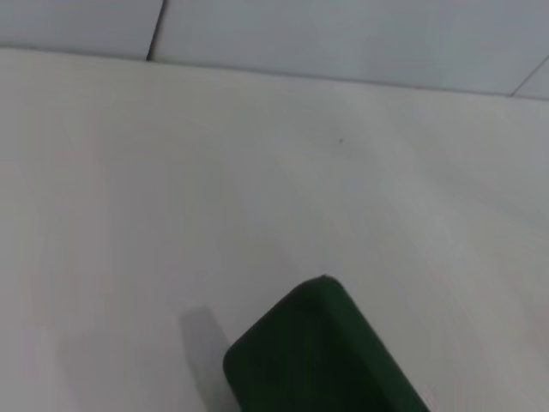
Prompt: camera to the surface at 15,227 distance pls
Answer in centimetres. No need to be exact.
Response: Its depth is about 24 centimetres.

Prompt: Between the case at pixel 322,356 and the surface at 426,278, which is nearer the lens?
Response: It's the case at pixel 322,356.

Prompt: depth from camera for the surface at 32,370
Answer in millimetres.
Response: The surface at 32,370 sits about 211 millimetres away.

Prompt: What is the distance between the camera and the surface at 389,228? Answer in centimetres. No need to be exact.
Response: It's roughly 35 centimetres from the lens.

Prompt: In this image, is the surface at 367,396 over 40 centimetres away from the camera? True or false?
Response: false

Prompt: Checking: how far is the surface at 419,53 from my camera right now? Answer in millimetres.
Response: 453 millimetres from the camera.

